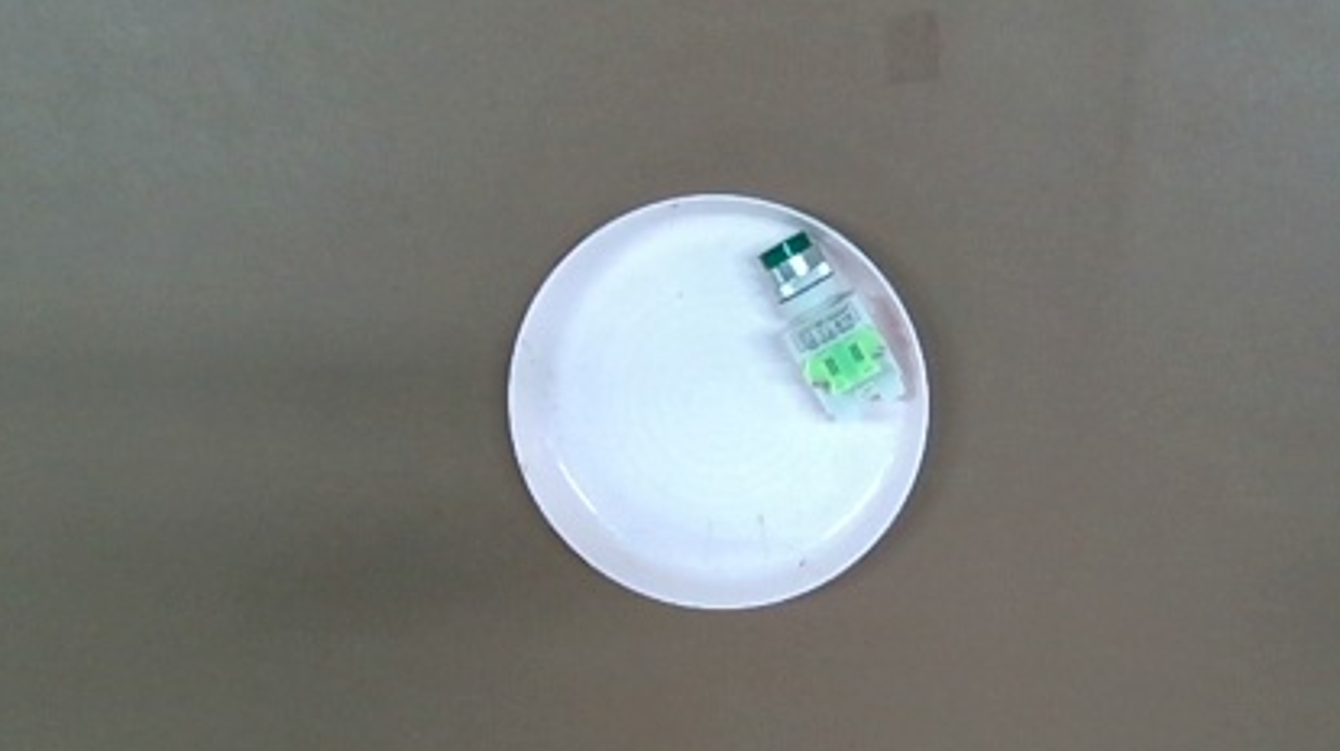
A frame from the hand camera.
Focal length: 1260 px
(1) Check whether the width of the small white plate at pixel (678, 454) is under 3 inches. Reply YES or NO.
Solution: NO.
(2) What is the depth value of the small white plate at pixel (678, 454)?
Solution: 57.1 centimeters.
